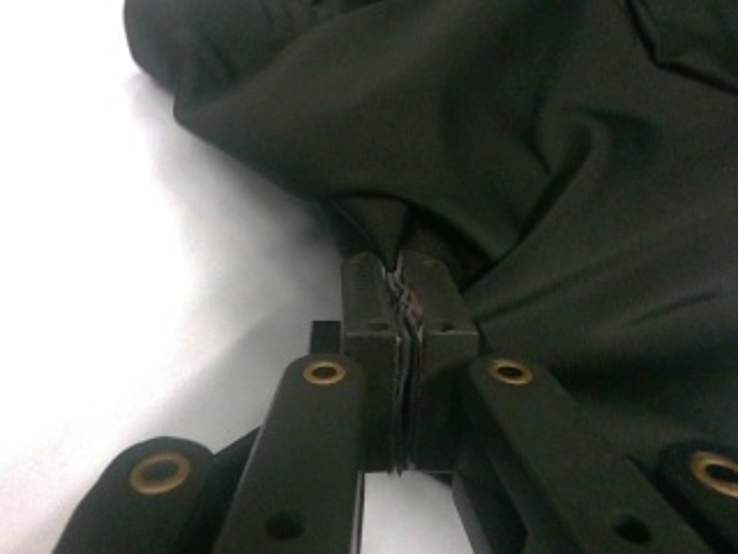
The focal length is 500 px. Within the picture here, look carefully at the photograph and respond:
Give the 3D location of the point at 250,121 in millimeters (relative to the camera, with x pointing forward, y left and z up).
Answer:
(158, 38, 50)

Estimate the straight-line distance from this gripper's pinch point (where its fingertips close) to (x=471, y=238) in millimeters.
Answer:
54

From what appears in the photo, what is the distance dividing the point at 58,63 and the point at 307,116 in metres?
0.114

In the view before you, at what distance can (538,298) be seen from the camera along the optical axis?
0.482 ft

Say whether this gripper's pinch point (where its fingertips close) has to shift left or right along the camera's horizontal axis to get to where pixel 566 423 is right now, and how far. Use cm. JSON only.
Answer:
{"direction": "right", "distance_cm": 2.2}

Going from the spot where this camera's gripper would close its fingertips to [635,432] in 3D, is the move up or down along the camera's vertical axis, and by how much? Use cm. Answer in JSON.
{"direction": "down", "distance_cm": 3.8}

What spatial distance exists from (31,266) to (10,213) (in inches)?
0.92

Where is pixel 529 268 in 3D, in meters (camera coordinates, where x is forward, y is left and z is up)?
(0.153, -0.048, 0.002)

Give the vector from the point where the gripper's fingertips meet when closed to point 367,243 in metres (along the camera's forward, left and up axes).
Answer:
(0.034, 0.004, 0.012)

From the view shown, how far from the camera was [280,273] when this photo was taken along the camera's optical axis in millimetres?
163

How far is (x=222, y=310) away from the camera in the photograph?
0.509 feet

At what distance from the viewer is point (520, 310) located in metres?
0.144

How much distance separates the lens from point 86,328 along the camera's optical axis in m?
0.148

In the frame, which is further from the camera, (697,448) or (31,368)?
(31,368)

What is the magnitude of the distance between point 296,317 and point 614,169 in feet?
0.404

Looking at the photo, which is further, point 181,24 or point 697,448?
point 181,24

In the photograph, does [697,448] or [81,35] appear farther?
[81,35]

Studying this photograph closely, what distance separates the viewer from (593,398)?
0.136 meters

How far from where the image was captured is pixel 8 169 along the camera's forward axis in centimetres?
16.9

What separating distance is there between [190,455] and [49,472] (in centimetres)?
9.9

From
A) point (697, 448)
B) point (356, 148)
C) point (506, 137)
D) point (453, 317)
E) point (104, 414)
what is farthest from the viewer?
point (506, 137)

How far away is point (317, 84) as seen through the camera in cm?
16.5

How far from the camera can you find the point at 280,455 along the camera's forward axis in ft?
0.192

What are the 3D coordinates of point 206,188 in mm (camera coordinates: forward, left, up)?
(173, 57, 31)

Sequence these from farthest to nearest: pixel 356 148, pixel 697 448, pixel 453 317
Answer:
1. pixel 356 148
2. pixel 453 317
3. pixel 697 448

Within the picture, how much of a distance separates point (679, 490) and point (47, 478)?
0.474 feet

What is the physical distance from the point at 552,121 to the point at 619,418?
10.7cm
